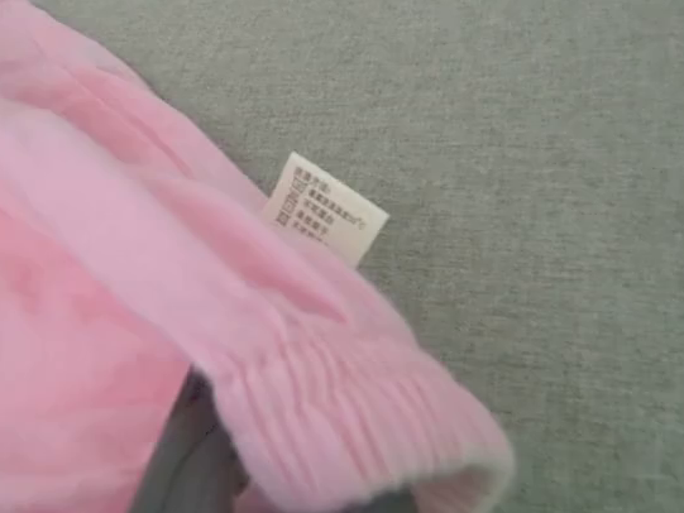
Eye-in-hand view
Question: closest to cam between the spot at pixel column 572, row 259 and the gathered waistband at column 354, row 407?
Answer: gathered waistband at column 354, row 407

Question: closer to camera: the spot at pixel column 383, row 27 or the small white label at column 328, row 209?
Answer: small white label at column 328, row 209

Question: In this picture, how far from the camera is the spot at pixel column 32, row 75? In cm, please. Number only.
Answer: 21.4

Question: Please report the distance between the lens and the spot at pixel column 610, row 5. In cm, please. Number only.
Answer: 19.7

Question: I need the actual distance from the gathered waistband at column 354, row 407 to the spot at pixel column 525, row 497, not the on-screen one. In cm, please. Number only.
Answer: 6.4

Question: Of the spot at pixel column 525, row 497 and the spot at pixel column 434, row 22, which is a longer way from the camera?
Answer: spot at pixel column 434, row 22

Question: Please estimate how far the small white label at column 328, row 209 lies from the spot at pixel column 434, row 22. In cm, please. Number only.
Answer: 10.1

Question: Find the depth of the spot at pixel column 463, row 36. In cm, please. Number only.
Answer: 20.1

